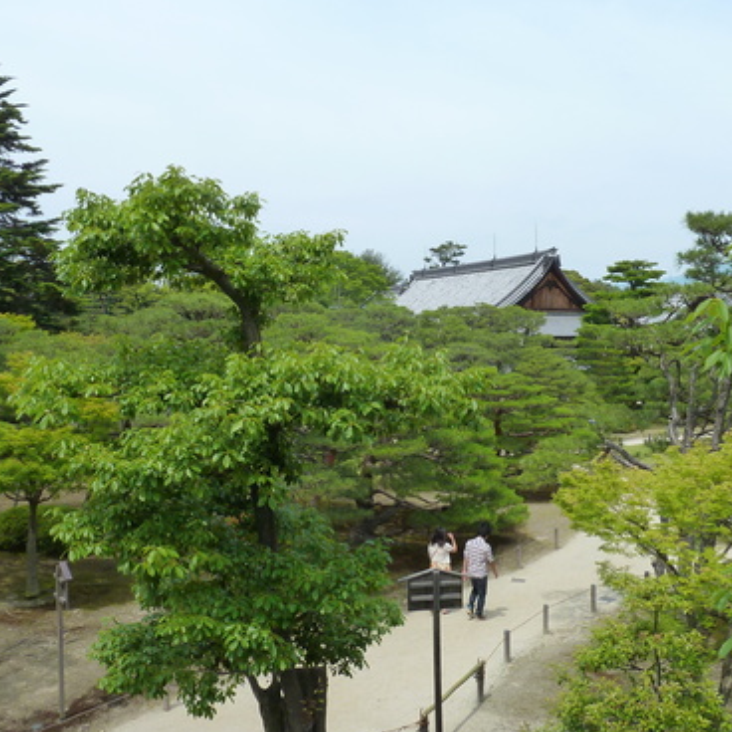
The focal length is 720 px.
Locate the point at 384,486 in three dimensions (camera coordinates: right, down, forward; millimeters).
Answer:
(318, 2009, 11974)

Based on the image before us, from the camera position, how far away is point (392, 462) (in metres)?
11.9

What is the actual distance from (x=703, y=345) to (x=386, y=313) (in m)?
12.8

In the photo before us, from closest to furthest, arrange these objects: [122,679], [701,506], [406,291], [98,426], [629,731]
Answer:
[629,731], [122,679], [701,506], [98,426], [406,291]

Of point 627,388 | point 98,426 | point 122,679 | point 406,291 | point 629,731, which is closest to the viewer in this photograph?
point 629,731

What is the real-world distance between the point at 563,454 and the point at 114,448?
9.25 metres

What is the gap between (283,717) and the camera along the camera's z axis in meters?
5.59

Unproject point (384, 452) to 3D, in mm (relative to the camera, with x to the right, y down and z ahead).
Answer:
(301, 1369, 11349)

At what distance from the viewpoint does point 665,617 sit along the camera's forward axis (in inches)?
241

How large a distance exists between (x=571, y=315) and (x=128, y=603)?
20.1 meters

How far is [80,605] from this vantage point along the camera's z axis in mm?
11498

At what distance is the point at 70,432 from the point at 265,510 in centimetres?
720

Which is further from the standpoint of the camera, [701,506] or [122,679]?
[701,506]

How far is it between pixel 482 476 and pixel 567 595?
89.8 inches

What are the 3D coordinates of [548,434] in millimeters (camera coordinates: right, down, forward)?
(3858, 1460, 15214)

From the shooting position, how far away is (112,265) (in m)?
4.91

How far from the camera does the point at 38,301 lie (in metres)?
20.0

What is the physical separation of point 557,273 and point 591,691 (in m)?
23.3

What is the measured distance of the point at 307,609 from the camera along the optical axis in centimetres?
491

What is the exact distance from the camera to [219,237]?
16.1 feet

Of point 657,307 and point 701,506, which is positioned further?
point 657,307

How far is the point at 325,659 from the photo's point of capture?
5.46m

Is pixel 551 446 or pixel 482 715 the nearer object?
pixel 482 715
